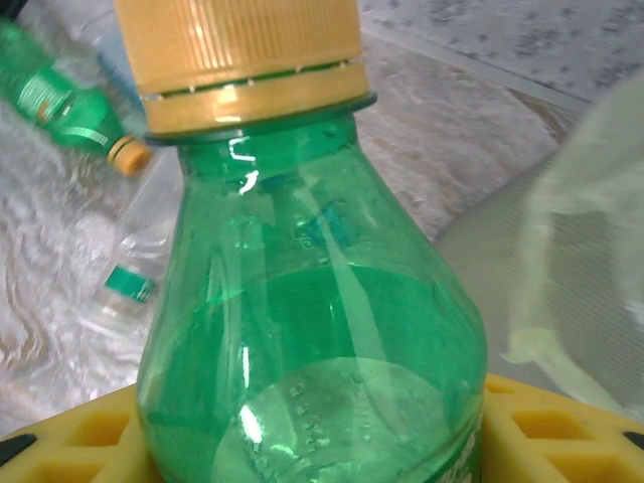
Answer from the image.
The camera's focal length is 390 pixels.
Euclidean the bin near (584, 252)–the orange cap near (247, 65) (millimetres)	167
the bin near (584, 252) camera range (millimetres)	167
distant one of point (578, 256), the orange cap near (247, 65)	point (578, 256)
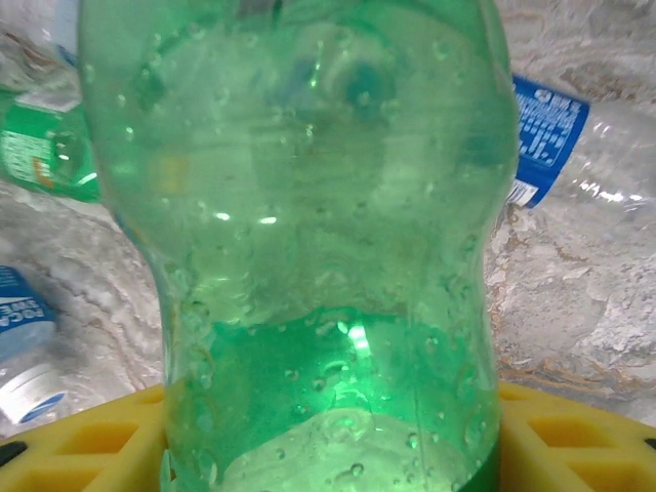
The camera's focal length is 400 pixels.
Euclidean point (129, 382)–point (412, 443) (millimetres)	272
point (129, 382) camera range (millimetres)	265
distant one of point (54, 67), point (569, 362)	point (54, 67)
